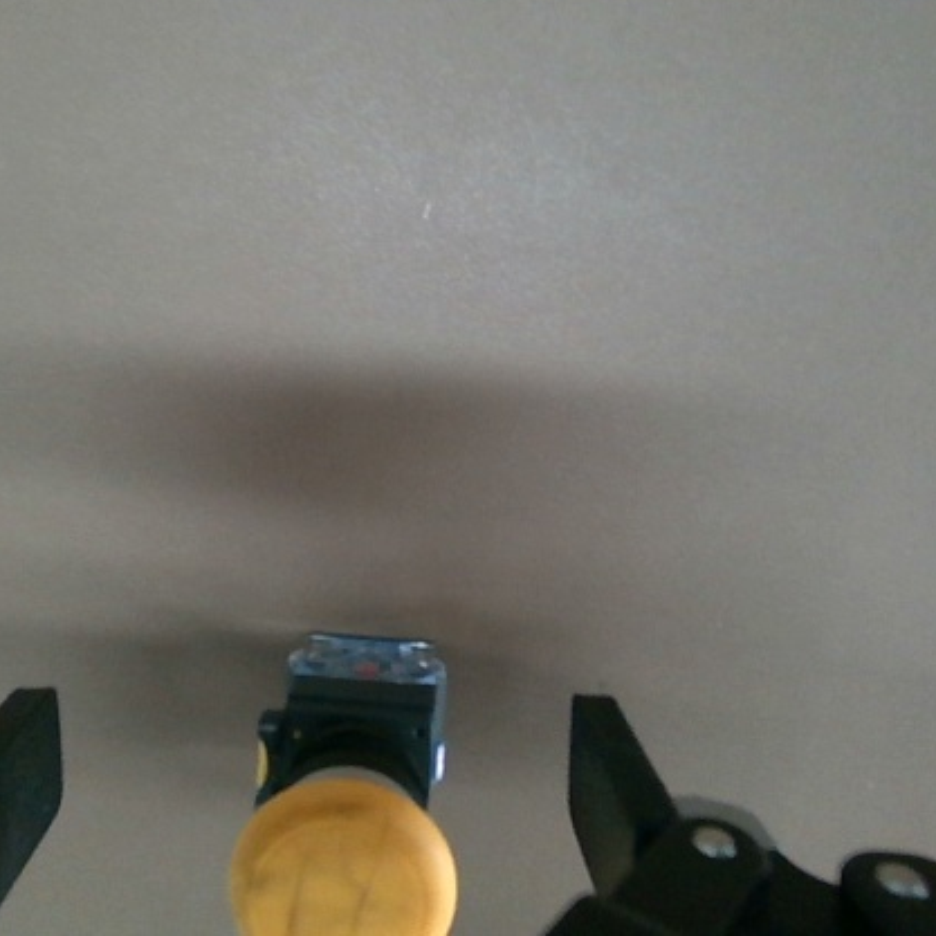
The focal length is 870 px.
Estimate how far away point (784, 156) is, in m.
0.202
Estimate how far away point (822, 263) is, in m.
0.204
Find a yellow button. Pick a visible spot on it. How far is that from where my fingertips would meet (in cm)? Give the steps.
Where the fingertips would meet: pixel (323, 717), depth ~ 16.4 cm
Yellow button: pixel (342, 869), depth ~ 14.3 cm
Ahead = object depth - fingertip depth = 14.3 - 16.4 = -2.1 cm
Right of the fingertips ~ 0.4 cm
Down from the fingertips ~ 1.8 cm
Straight-line distance = sqrt(ahead**2 + right**2 + down**2) = sqrt((-2.1)**2 + 0.4**2 + 1.8**2) = 2.8 cm
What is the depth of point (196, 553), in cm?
21.9
